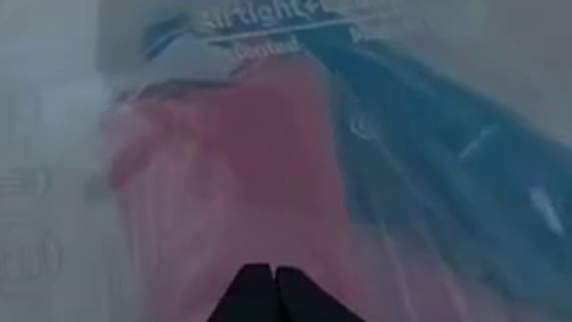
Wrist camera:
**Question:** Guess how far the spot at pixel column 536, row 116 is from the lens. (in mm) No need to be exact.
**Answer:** The depth is 199 mm.

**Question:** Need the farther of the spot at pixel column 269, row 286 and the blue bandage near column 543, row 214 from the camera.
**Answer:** It's the blue bandage near column 543, row 214.

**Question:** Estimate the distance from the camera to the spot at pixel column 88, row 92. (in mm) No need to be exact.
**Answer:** Maybe 183 mm.

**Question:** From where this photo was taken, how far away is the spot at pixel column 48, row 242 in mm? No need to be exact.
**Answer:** About 166 mm.

